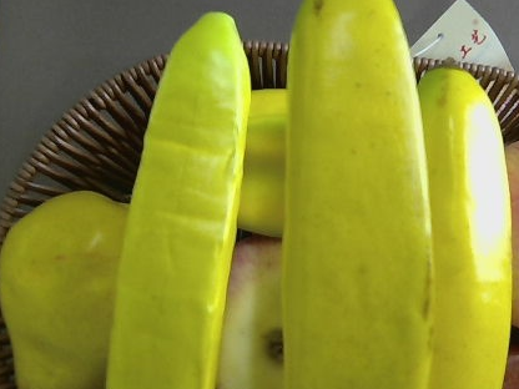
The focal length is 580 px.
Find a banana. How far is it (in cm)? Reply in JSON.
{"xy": [357, 227], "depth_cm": 11.8}
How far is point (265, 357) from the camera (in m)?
0.207
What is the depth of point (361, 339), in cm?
11.7
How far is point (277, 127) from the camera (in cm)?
21.8
